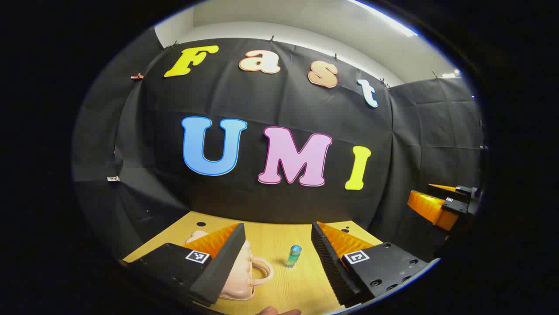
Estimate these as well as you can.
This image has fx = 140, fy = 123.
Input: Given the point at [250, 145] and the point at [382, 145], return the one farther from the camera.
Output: Looks like the point at [382, 145].
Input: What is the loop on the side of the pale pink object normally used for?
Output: Holding or lifting it
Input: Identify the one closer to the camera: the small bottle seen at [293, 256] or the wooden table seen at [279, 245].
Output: The small bottle is nearer.
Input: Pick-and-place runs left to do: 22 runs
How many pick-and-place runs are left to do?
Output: 22 runs
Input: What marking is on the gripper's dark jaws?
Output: Each jaw has a small square black-and-white marker on it.
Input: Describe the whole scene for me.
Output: A fisheye view shows a light wooden table in front of a black cloth backdrop, with gripper jaws reaching in from both sides. Large colourful letters on the cloth spell out two words. A pale pink object with a handle and a small blue-green item sit on the table.
